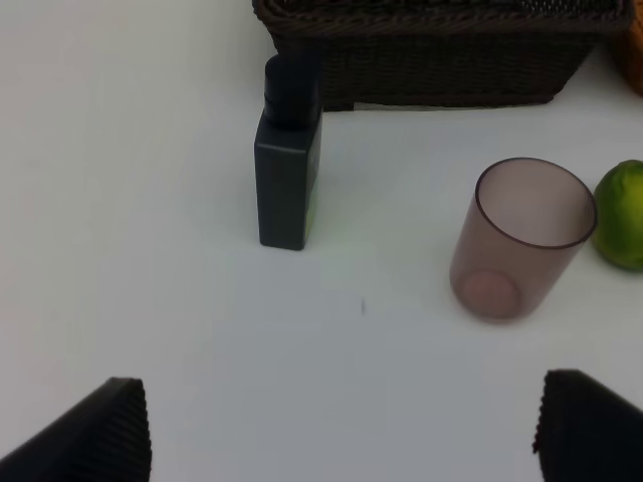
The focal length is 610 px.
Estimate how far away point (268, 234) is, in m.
0.44
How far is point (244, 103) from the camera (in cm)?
55.3
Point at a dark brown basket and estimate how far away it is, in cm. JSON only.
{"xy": [394, 52], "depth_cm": 48.7}
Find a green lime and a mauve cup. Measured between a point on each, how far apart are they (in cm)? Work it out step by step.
Green lime: pixel (617, 238), depth ≈ 43.1 cm
Mauve cup: pixel (532, 211), depth ≈ 39.6 cm
Offset in the image plane ≈ 7.2 cm
Depth offset = 43.1 − 39.6 = 3.5 cm
Distance = √(offset in the image plane² + depth offset²) = √(7.2² + 3.5²) = 8.0 cm
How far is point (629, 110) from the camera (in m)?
0.56
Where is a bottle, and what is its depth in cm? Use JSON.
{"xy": [288, 133], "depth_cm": 36.9}
